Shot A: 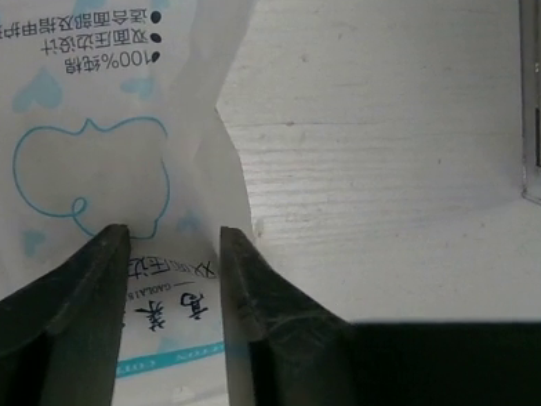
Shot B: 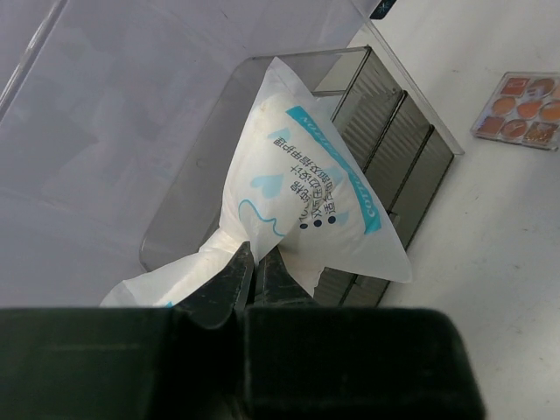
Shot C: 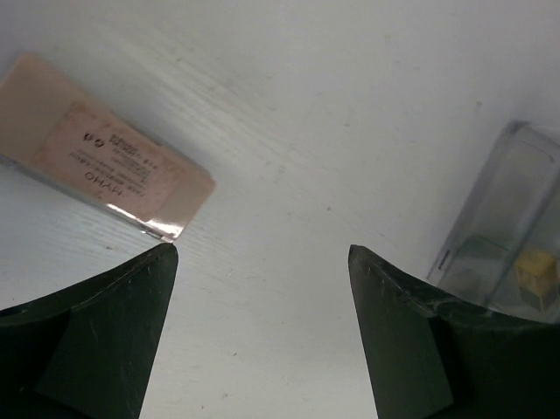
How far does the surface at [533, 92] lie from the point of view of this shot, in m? 0.322 meters
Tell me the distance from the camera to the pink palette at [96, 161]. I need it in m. 0.165 meters
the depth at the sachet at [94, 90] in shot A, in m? 0.135 meters
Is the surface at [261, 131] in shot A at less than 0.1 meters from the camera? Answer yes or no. No
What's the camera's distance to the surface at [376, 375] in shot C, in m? 0.108 meters
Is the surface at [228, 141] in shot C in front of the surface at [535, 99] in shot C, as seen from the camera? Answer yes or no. Yes
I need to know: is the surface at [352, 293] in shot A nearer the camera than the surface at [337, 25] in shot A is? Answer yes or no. No
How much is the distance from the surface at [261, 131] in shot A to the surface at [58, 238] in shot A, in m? 0.082 meters
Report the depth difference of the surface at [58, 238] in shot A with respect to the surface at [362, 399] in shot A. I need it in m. 0.109 meters
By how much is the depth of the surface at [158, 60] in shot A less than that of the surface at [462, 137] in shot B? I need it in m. 0.194 meters
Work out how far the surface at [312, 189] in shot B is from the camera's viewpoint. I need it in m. 0.128 meters
